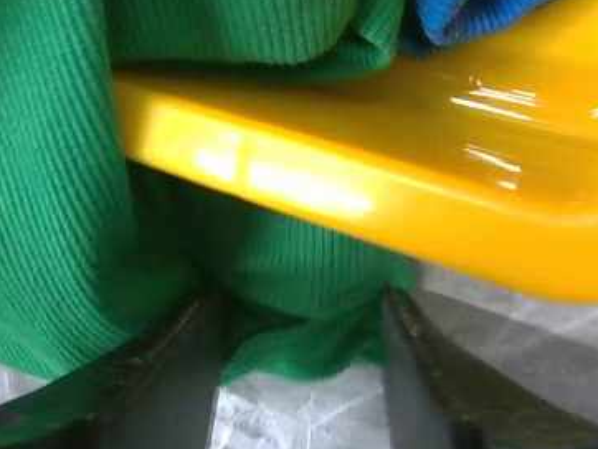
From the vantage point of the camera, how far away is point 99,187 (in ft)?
0.33

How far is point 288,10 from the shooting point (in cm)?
9.9

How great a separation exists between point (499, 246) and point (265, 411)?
0.12 metres

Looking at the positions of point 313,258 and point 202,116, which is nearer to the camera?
point 202,116

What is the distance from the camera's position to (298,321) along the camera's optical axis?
0.14m

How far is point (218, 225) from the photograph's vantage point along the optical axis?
0.427 feet

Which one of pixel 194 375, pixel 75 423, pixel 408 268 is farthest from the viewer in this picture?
pixel 408 268

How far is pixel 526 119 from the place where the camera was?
127mm

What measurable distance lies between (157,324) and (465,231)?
65mm

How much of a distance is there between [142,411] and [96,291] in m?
0.03

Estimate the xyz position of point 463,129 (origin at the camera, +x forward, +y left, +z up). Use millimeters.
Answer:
(122, -31, 18)

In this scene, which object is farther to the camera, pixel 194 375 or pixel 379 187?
pixel 194 375

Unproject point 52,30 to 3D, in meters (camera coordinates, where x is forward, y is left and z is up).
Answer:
(0.093, 0.035, 0.027)

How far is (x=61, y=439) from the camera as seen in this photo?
67 millimetres

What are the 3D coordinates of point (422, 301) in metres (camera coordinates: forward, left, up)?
(0.151, -0.029, -0.018)

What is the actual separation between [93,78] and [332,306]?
0.07 m

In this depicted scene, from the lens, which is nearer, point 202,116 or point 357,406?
point 202,116

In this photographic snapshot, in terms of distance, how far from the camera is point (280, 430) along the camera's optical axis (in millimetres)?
179

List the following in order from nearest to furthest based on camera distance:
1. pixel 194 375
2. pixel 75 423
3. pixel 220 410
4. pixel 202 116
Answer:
pixel 75 423 → pixel 202 116 → pixel 194 375 → pixel 220 410

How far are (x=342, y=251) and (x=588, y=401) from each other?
6.2 cm

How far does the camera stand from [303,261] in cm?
12.8

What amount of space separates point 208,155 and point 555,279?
51 mm

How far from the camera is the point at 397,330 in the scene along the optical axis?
4.82 inches
